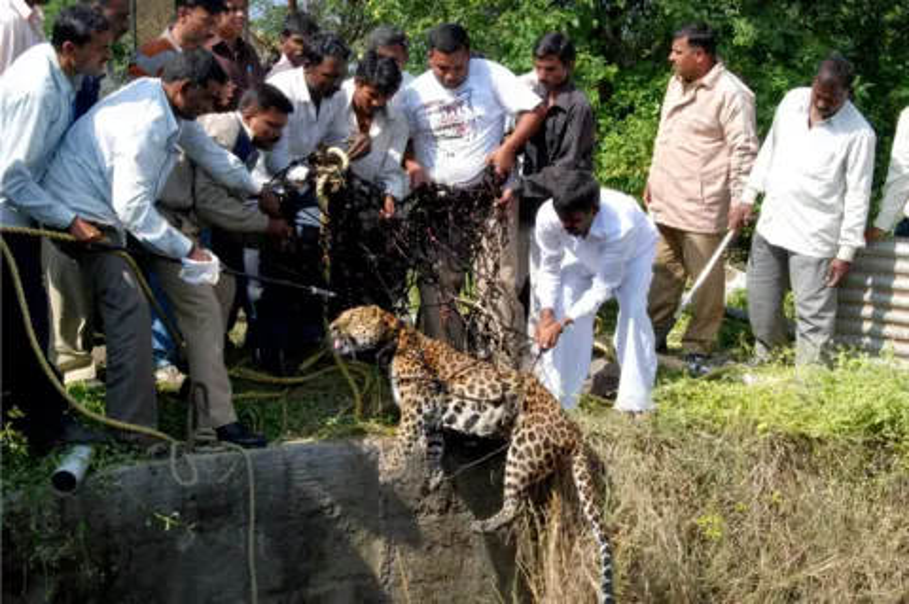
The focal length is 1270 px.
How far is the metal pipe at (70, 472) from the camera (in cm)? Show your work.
Edge pixels: (88, 444), (58, 492)
True size ≈ 26.5 cm
Size in pixels = √((88 - 58)² + (492 - 444)²) = 57 px
Distance from the camera = focal length · true size / size in pixels = 1270 · 26.5 / 57 = 590.4 cm
